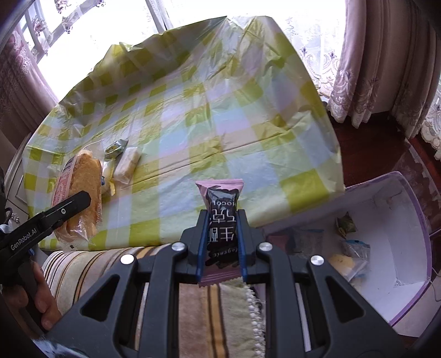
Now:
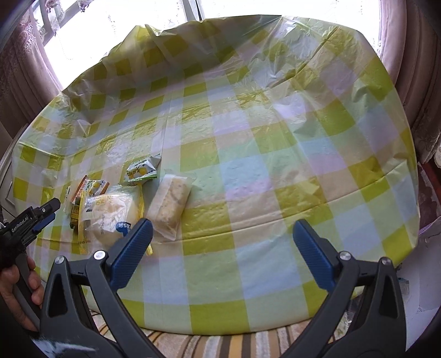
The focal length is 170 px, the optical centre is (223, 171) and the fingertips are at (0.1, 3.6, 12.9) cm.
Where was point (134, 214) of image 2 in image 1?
[107, 173]
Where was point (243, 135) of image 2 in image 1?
[179, 117]
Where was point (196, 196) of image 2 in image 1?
[143, 158]
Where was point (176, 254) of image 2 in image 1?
[128, 193]
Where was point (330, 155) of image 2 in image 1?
[238, 120]
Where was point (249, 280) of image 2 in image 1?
[164, 204]
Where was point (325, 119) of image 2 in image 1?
[242, 95]
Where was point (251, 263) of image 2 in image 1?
[166, 193]
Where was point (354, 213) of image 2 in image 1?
[248, 158]
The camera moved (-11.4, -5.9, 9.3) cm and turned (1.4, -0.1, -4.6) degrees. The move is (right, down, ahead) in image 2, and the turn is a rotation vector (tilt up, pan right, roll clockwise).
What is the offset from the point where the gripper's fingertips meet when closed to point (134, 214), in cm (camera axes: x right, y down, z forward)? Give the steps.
Same point in image 1: (107, 173)
Lens distortion: too large to triangulate
Depth ~ 17.4 cm
Right of the camera ~ -10.3 cm
Down from the camera ~ 5.0 cm
From the fingertips = (right, down, depth) - fingertips = (-10.3, 5.0, 17.4) - (0.1, 3.6, 12.9) = (-10.4, 1.4, 4.5) cm
Between the fingers? no
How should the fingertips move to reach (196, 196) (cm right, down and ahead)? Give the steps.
Same point in image 1: (143, 158)
Lens distortion: too large to triangulate
Depth ~ 20.4 cm
Right of the camera = (x - centre x) * depth / focal length = (196 - 223) * 20.4 / 170 = -3.2 cm
Down from the camera = (y - centre y) * depth / focal length = (196 - 171) * 20.4 / 170 = 3.0 cm
From the fingertips = (right, down, depth) - fingertips = (-3.2, 3.0, 20.4) - (0.1, 3.6, 12.9) = (-3.3, -0.6, 7.5) cm
Between the fingers? no
